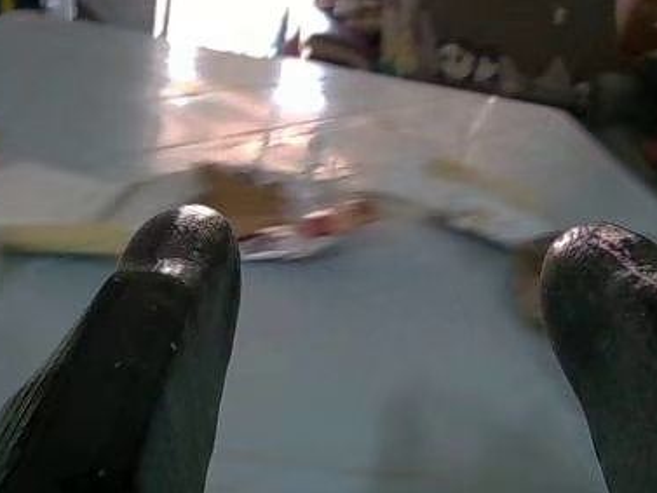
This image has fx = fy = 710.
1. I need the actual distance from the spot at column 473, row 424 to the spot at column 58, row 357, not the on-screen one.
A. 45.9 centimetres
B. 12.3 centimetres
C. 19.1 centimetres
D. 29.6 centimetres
D
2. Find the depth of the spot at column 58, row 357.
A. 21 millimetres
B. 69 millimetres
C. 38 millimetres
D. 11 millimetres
B
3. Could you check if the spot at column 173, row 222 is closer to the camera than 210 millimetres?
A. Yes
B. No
A
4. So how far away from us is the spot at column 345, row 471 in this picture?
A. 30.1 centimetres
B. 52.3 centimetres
A
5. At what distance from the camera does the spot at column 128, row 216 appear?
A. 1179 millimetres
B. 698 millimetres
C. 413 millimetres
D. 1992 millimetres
C
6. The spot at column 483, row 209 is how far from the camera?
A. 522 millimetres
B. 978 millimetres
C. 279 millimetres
A
